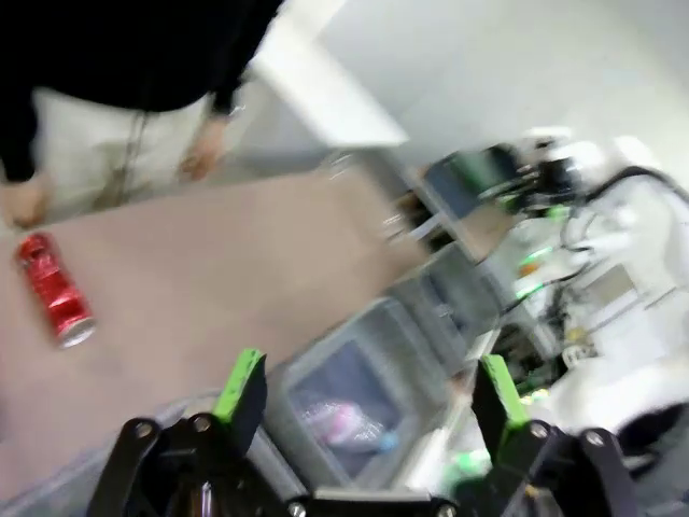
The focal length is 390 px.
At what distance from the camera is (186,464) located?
94 millimetres

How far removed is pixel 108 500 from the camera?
70mm

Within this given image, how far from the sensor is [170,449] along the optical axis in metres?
0.094
